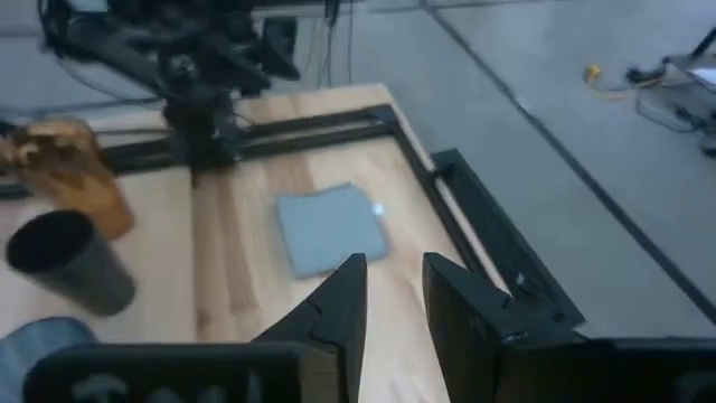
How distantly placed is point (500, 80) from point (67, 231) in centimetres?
263.8

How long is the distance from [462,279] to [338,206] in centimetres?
53.6

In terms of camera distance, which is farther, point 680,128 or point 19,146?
point 680,128

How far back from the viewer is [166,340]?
1.422ft

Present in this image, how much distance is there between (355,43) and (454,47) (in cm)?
75.0

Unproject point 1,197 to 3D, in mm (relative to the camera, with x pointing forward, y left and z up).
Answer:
(580, 576, 9)

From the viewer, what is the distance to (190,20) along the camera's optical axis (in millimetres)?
392

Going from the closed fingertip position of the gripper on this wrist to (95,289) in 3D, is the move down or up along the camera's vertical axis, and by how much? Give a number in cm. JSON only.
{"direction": "down", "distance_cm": 7.6}

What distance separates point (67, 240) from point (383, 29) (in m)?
2.833

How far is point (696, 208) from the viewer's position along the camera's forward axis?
1.899 m

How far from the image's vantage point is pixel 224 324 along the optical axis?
495 millimetres

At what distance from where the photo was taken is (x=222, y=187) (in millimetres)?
638

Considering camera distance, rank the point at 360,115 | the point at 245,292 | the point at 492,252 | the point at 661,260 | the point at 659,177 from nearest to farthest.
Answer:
1. the point at 245,292
2. the point at 360,115
3. the point at 492,252
4. the point at 661,260
5. the point at 659,177

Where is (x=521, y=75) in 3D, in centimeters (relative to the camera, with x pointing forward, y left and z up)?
(256.5, -115.6, 90.6)

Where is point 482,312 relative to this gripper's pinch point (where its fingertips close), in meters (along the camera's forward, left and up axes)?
(-0.042, -0.012, -0.002)

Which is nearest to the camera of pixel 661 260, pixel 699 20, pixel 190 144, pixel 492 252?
pixel 190 144

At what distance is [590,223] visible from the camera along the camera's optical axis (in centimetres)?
178.6

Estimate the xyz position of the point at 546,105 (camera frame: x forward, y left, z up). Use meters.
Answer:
(2.365, -1.227, 0.638)

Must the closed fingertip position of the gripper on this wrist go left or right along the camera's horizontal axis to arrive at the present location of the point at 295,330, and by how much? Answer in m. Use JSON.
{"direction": "left", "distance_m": 0.021}

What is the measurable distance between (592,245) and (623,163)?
28.04 inches

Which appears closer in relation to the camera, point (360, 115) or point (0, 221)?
point (0, 221)

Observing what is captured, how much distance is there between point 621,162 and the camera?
2081mm

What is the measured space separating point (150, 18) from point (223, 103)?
186 mm

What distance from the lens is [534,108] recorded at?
233.7cm

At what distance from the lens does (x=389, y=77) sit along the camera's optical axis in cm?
242.6

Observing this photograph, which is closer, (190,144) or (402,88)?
(190,144)

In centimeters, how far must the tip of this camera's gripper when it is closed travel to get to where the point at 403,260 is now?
47.8
